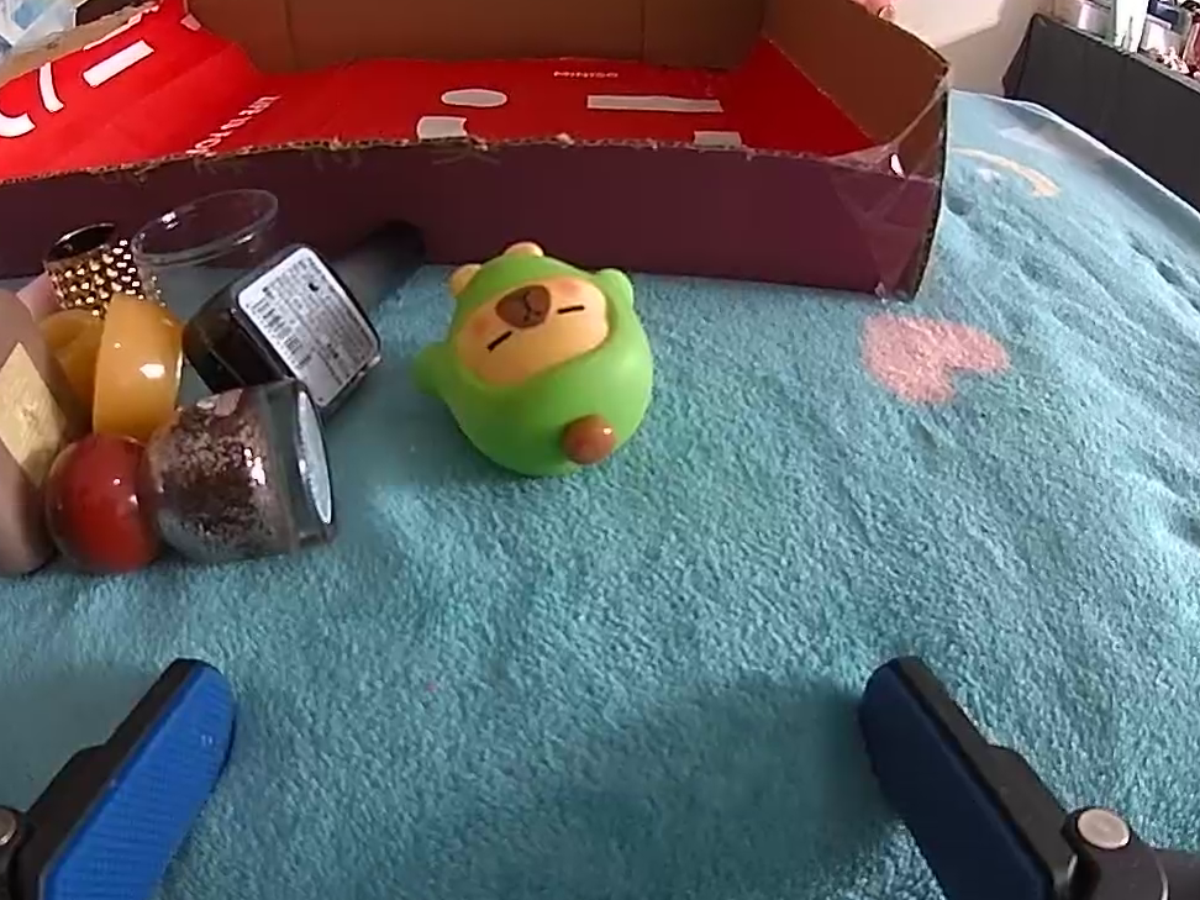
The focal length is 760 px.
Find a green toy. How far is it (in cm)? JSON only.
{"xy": [541, 368], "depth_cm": 13.2}
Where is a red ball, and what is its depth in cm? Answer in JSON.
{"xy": [95, 519], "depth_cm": 11.6}
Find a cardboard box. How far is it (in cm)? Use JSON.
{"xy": [575, 45], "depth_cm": 39.0}
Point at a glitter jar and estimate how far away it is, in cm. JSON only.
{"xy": [232, 479], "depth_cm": 11.8}
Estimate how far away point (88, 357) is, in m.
0.150
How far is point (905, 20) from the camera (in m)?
1.226
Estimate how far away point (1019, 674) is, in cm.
10.9
